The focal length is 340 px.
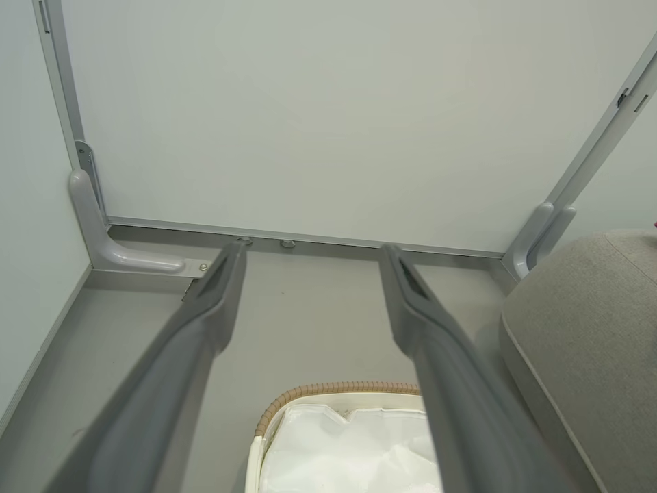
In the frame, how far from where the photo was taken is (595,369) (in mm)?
459

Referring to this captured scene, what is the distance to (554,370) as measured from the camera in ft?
1.700

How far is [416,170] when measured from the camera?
2.241 feet

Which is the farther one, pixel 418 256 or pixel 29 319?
pixel 418 256

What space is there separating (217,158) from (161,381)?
0.591 metres

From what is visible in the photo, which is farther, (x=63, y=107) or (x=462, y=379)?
(x=63, y=107)

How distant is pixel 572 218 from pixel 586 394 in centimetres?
50.4

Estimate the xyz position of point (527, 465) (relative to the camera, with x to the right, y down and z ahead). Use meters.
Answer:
(0.031, 0.034, 0.053)

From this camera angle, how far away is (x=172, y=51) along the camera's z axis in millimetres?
473

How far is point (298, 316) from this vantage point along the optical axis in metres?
0.672

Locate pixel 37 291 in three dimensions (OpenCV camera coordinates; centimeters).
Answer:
(-37.5, 5.9, 39.5)

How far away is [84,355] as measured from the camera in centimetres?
50.5

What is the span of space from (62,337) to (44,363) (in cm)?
4.9

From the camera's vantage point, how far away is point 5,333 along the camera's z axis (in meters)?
0.339

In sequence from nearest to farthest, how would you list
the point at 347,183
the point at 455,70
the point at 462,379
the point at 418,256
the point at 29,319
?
the point at 462,379, the point at 29,319, the point at 455,70, the point at 347,183, the point at 418,256

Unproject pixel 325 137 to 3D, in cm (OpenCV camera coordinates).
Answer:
(-0.5, -20.0, 60.6)

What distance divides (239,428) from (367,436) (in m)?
0.187

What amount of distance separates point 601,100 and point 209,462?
923mm

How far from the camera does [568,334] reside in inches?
19.80

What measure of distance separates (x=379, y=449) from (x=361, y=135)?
1.659 feet

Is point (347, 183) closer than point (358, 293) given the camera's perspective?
Yes

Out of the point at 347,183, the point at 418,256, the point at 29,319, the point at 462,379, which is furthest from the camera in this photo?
the point at 418,256

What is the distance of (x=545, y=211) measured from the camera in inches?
31.12
